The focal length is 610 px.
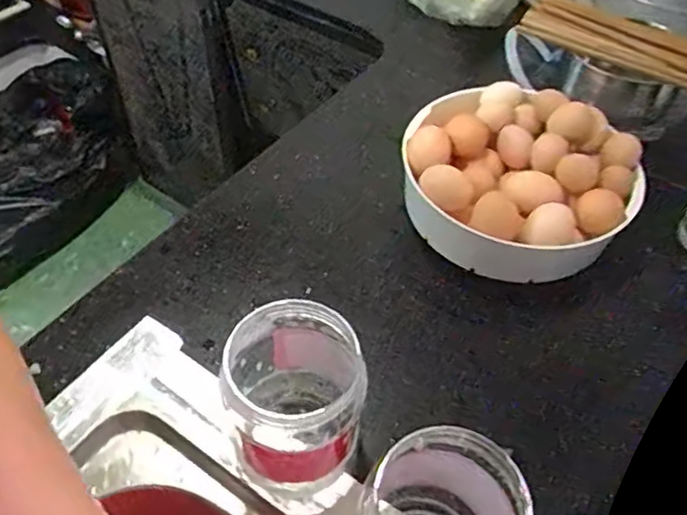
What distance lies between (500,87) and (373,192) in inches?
6.61

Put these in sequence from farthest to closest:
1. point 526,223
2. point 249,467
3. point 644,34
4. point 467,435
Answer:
1. point 644,34
2. point 526,223
3. point 249,467
4. point 467,435

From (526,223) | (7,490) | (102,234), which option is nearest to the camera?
(7,490)

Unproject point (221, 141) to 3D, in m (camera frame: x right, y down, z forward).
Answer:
(-0.259, -0.248, 1.310)

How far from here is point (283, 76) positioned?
1.081 metres

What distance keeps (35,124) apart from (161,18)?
0.688 meters

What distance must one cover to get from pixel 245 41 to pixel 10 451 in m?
0.906

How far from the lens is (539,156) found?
1.882ft

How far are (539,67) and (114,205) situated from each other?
4.005ft

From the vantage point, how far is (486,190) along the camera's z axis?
1.798 feet

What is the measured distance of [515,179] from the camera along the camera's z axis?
55.6 centimetres

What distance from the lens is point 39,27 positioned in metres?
1.644

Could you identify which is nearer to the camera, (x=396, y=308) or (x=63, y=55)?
(x=396, y=308)

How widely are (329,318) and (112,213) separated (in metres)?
1.365

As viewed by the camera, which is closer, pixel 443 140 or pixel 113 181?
pixel 443 140

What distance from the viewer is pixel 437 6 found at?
2.673 feet

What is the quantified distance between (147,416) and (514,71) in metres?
0.547

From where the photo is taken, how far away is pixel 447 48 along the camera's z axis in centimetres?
87.9

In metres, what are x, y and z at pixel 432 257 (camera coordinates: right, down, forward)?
(0.085, 0.000, 0.590)

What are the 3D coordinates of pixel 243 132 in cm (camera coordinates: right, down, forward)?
(-20.5, -25.8, 126.2)

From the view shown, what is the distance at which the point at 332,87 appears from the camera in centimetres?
102.2

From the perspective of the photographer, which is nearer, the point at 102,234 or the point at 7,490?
the point at 7,490

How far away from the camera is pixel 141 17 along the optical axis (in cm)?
119.8
